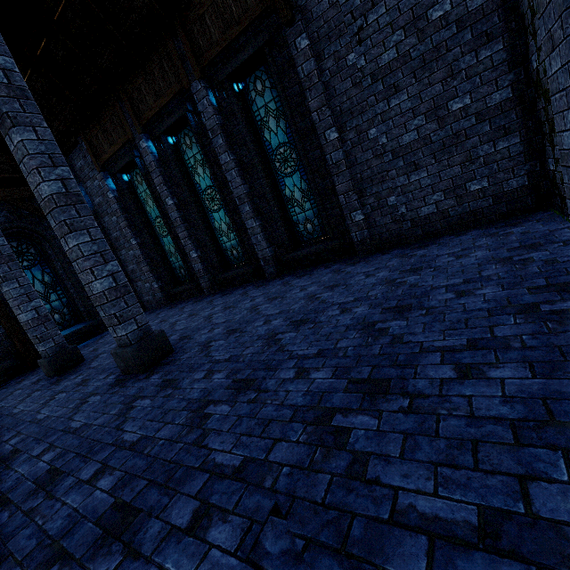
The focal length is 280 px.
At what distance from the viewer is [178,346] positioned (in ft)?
18.7

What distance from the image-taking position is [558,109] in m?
2.91

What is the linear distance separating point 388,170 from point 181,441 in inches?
248

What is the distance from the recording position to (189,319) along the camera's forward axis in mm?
7777

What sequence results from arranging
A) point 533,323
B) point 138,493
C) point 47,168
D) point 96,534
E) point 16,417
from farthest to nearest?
point 16,417 → point 47,168 → point 533,323 → point 138,493 → point 96,534

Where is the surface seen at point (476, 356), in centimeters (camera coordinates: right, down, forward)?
(153, 57, 227)

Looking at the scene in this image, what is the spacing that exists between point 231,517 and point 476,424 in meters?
1.59

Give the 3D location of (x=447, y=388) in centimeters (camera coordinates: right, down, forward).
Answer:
(118, 75, 207)

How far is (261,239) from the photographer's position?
28.0 ft

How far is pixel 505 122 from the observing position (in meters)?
5.12

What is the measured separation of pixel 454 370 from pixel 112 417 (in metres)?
4.00

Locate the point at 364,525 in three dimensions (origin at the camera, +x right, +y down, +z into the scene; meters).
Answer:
(0.40, 1.21, 1.43)

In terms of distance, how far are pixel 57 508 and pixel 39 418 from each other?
3159mm

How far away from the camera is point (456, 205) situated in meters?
5.94

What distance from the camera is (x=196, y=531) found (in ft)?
5.71

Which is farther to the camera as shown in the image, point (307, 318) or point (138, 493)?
point (307, 318)

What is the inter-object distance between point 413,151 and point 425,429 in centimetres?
583

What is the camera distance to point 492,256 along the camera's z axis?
4090 mm

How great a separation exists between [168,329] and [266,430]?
5.97 metres

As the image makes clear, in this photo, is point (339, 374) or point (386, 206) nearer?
point (339, 374)

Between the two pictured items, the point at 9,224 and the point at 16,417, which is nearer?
the point at 16,417

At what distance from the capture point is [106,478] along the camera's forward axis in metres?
2.55

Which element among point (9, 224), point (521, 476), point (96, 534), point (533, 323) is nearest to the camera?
point (521, 476)
